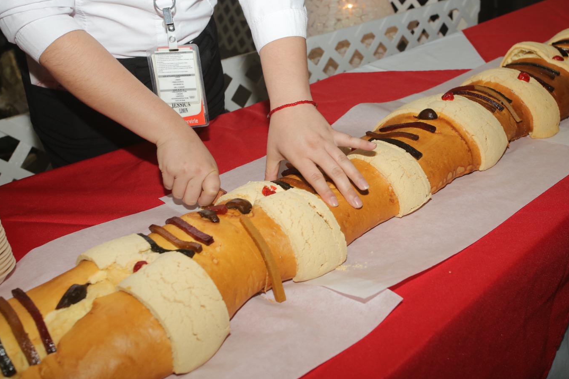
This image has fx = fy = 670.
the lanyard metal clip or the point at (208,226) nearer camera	the point at (208,226)
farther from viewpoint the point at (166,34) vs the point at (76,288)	the point at (166,34)
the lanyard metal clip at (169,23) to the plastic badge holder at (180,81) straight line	9cm
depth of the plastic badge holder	104cm
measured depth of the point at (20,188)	103cm
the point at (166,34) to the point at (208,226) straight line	37cm
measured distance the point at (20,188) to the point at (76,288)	37cm
